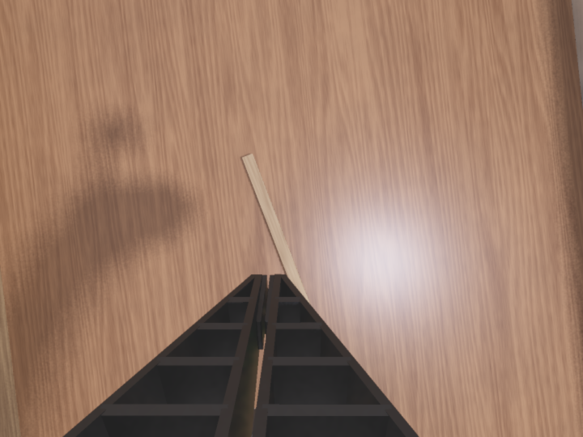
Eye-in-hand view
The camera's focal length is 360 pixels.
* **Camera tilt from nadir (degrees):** 1
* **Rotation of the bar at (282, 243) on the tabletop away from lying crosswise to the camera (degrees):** 69
